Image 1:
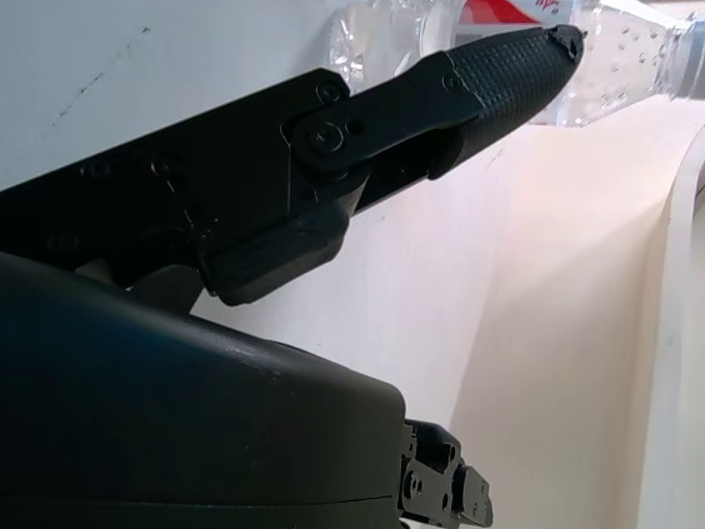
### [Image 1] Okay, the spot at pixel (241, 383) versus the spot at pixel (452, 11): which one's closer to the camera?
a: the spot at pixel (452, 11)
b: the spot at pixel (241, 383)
b: the spot at pixel (241, 383)

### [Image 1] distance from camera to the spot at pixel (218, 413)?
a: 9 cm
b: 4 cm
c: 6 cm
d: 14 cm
c: 6 cm

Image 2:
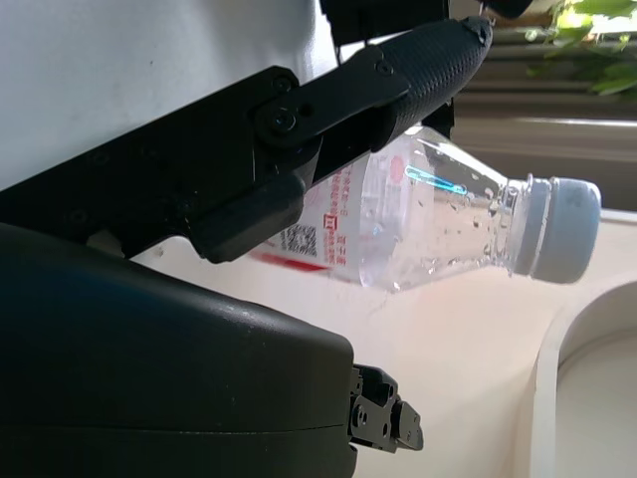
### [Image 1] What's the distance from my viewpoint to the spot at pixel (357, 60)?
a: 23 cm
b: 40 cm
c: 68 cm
a: 23 cm

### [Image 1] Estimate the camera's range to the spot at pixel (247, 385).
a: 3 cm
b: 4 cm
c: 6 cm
c: 6 cm

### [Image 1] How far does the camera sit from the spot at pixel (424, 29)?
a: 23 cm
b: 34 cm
a: 23 cm

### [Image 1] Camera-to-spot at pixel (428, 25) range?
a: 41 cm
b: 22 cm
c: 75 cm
b: 22 cm

